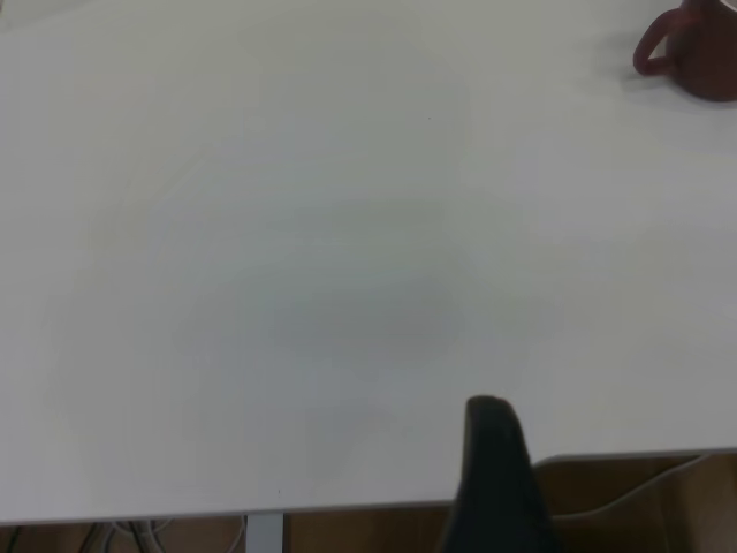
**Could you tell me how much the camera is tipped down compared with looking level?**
65 degrees

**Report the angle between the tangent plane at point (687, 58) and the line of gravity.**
1 degree

